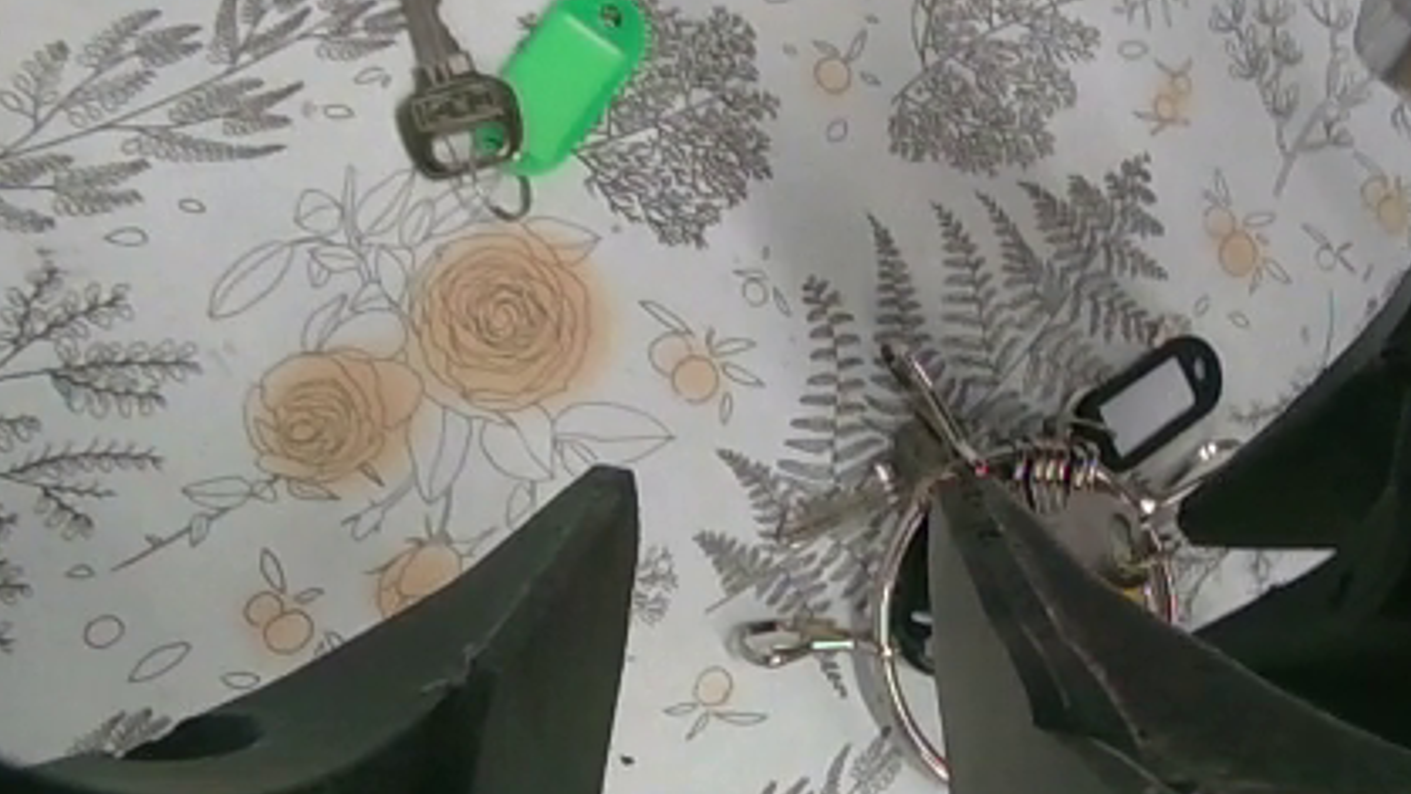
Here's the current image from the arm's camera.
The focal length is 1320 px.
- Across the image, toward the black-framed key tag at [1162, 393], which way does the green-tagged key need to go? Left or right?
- right
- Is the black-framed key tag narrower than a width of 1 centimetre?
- no
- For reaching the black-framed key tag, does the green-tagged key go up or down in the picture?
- down
